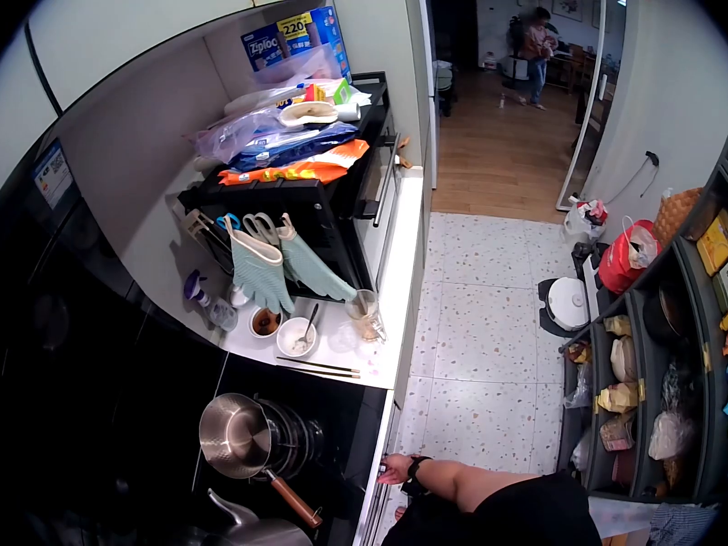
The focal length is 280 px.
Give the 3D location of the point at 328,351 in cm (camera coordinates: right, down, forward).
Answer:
(-10.0, 21.9, 75.4)

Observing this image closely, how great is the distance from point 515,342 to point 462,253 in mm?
716

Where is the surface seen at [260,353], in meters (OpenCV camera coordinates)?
(-0.316, 0.245, 0.788)

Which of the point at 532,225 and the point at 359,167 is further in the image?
the point at 532,225

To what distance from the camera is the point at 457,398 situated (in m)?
1.380

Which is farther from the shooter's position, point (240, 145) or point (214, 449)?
point (214, 449)

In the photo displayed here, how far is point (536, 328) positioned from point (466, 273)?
60.4cm

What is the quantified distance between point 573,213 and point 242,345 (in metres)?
2.130

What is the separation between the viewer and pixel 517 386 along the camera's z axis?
1.344 metres

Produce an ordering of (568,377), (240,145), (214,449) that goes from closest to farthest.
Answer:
(240,145), (214,449), (568,377)

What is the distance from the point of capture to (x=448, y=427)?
1.302 meters

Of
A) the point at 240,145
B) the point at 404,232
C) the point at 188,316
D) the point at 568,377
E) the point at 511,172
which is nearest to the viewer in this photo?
the point at 240,145

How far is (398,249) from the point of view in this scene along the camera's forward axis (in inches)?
36.18

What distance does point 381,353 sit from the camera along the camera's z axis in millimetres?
728

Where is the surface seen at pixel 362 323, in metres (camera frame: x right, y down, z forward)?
(-0.003, 0.122, 0.675)

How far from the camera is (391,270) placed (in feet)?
2.856

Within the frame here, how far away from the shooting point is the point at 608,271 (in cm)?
99.3

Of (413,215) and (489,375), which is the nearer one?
(413,215)

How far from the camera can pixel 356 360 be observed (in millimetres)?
729

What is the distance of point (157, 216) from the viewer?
586 millimetres

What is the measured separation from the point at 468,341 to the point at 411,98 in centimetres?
130.8

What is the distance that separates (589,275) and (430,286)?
105.7 centimetres

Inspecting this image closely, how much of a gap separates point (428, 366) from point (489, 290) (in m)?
0.636
